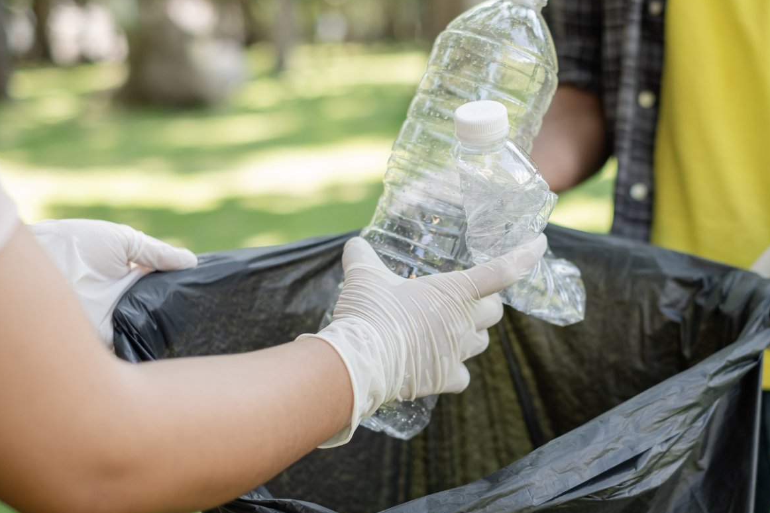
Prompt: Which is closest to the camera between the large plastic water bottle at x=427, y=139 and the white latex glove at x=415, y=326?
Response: white latex glove

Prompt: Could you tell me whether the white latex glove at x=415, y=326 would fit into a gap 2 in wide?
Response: No

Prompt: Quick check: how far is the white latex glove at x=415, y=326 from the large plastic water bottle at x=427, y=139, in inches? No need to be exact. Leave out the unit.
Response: 11

